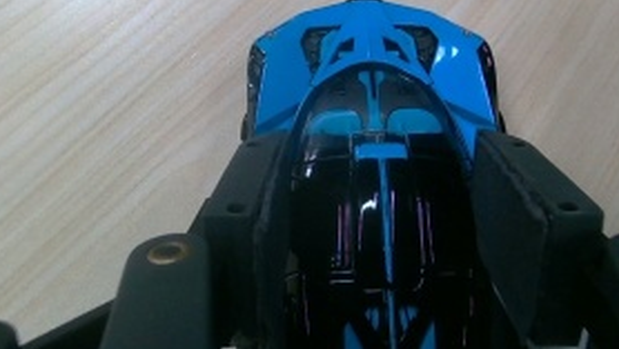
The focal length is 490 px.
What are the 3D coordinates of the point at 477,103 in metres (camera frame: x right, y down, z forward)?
(0.041, -0.017, 0.115)

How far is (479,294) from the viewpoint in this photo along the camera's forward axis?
86 millimetres

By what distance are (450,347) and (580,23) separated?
132mm

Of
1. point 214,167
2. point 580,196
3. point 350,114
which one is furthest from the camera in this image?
point 214,167

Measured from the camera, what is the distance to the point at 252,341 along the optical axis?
0.075 m

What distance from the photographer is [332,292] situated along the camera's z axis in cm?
8.5

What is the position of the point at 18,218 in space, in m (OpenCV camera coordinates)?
(-0.082, 0.012, 0.142)

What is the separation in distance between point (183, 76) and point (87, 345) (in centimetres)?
10.6

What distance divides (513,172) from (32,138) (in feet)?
0.460

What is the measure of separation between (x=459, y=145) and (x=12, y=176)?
5.05 inches

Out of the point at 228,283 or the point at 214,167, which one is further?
the point at 214,167

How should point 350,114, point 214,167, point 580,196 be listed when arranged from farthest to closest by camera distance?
point 214,167
point 350,114
point 580,196

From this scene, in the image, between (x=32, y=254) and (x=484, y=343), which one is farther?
(x=32, y=254)

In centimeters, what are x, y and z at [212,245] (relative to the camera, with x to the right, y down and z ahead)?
(-1.4, 1.0, 7.0)

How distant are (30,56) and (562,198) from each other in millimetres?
167

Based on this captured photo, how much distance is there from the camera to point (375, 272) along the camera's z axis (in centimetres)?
8.5

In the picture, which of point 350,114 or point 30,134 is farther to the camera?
point 30,134

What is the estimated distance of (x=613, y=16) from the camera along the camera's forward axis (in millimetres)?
159

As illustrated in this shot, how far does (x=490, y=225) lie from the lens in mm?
84

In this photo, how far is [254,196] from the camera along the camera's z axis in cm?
7.4

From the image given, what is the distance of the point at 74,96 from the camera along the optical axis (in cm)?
15.7

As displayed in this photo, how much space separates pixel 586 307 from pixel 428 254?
0.086 ft

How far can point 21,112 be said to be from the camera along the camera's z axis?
0.155 metres
